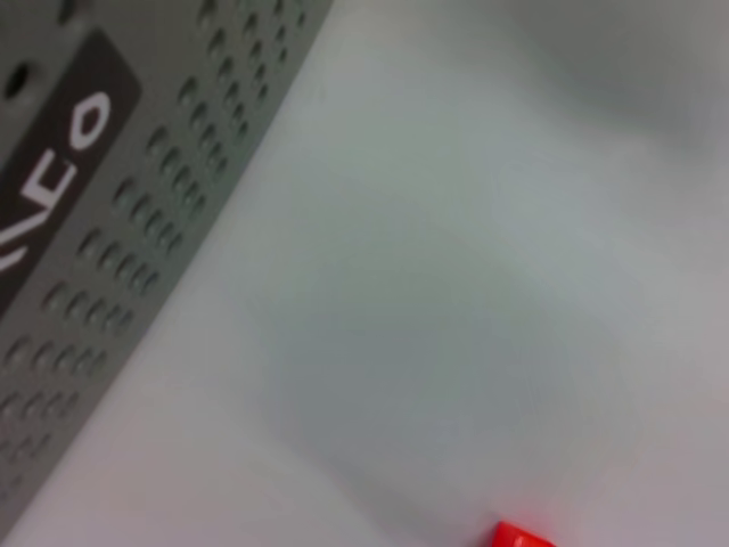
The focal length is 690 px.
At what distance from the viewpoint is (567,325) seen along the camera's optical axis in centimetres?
19.8

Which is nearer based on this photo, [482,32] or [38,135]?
[38,135]

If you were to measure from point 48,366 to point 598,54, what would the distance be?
0.174 meters

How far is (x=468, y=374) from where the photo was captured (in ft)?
0.638

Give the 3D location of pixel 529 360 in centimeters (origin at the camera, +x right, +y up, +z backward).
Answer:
(4.8, -2.3, -19.6)

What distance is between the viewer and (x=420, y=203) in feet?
0.657

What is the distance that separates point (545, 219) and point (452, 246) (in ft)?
0.093

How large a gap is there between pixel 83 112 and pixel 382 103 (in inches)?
4.89

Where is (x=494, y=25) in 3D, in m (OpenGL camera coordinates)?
(0.041, 0.076, -0.209)

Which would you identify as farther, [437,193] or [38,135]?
[437,193]

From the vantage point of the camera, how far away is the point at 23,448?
13.8 cm

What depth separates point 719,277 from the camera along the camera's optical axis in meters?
0.203

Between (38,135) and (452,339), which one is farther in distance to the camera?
(452,339)

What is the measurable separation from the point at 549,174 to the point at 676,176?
0.038 m

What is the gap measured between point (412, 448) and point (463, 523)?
0.024 metres

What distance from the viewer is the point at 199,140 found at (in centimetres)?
13.7

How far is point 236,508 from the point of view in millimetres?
185

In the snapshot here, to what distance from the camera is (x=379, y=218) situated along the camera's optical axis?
7.83 inches

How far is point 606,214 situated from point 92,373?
0.145m

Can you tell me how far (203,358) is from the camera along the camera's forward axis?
19.0 centimetres

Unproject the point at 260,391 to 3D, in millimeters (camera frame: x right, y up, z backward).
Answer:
(-26, -31, -190)
